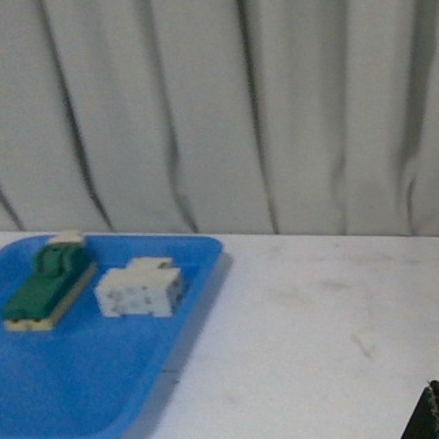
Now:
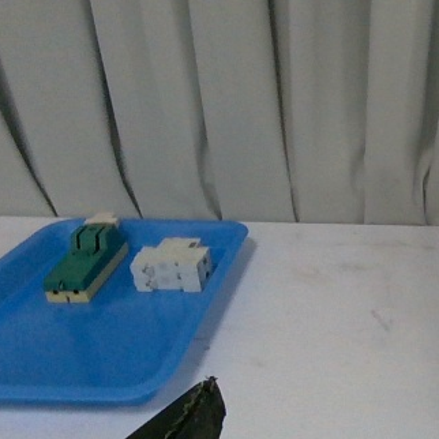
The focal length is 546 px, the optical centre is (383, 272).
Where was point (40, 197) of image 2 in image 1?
[4, 210]
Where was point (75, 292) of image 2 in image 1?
[36, 320]
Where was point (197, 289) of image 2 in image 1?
[167, 314]
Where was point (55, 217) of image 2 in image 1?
[20, 232]
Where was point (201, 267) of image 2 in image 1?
[171, 291]
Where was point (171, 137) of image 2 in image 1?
[139, 148]
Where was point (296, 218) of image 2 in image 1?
[275, 230]
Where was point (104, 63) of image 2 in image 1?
[63, 71]
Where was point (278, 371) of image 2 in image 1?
[252, 408]
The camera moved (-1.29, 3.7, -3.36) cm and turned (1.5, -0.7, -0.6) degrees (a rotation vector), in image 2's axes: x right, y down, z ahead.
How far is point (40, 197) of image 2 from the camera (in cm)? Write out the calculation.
In image 1: (4, 210)
Lens distortion: too large to triangulate
Depth by eye ≈ 74.5 cm
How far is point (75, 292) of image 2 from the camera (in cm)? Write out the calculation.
In image 1: (36, 320)
Lens distortion: too large to triangulate
Depth by eye ≈ 58.1 cm
